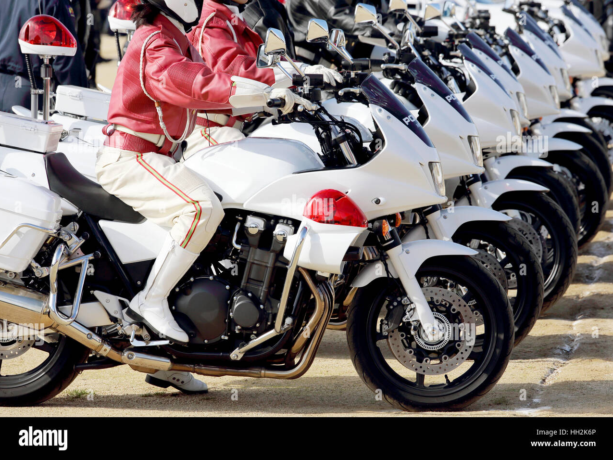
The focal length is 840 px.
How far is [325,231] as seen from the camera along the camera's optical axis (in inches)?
147

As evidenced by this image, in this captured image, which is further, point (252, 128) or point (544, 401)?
point (252, 128)

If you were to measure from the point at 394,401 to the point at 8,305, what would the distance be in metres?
1.87

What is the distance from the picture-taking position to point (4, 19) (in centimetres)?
624

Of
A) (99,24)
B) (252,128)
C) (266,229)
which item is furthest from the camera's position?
(99,24)

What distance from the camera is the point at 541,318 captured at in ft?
20.2

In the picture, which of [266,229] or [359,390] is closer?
[266,229]

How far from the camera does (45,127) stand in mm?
4173

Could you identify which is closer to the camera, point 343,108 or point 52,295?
point 52,295

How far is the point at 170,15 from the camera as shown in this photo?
12.7ft

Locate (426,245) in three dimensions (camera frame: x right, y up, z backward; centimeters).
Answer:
(56, -7, -394)

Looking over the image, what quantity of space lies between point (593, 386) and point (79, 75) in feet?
15.1

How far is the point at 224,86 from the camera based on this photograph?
12.0 ft

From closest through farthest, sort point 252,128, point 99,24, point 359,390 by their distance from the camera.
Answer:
point 359,390
point 252,128
point 99,24

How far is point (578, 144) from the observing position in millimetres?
7545

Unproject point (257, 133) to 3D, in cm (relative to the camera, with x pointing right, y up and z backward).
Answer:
(-28, 55, -482)

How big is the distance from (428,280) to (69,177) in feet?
5.84

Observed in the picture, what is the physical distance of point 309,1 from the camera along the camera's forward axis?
6441 millimetres

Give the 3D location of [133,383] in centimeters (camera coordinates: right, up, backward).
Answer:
(-98, -87, -478)

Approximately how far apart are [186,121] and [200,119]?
2.77 ft

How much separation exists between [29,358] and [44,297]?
130 centimetres

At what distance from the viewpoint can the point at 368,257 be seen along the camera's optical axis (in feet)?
13.0

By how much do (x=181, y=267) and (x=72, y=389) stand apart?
4.24 ft
